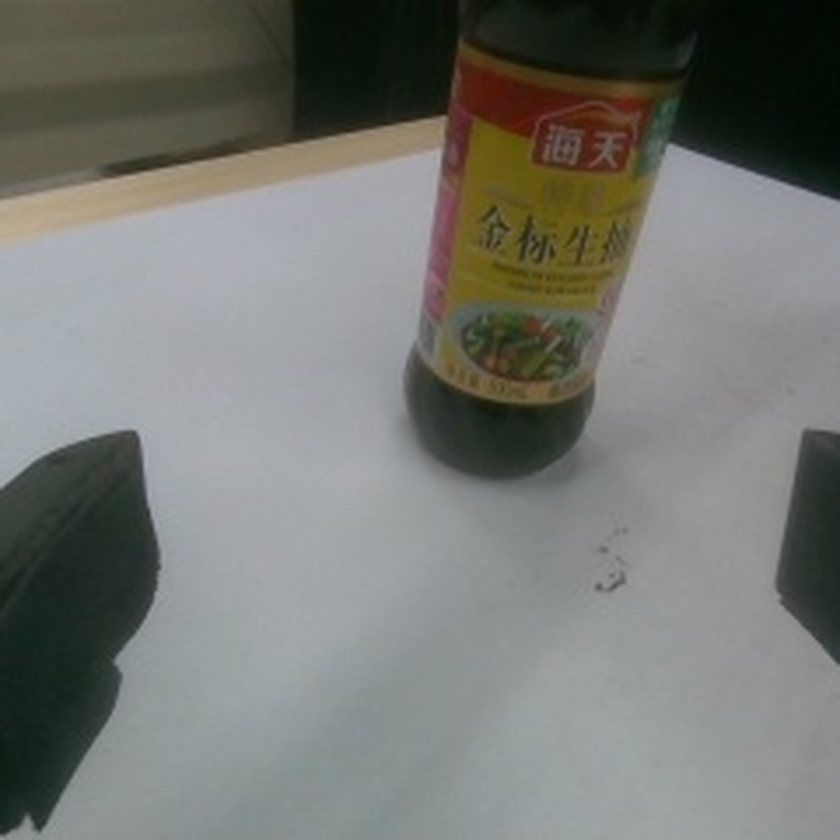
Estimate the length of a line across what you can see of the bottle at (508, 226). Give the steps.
Actual size: about 5.6 cm
Edges: (436, 216), (633, 245)
Size in the image = sqrt((633 - 436)^2 + (245 - 216)^2) = 199 px
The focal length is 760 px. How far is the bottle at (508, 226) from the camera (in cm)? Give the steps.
Distance = focal length * actual size / size in the image = 760 * 5.6 / 199 = 21.4 cm
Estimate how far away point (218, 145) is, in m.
1.792
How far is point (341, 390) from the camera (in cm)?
29.2
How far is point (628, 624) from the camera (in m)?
0.218
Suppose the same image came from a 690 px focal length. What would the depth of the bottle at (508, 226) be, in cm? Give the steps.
Distance = focal length * actual size / size in the image = 690 * 5.6 / 199 = 19.4 cm
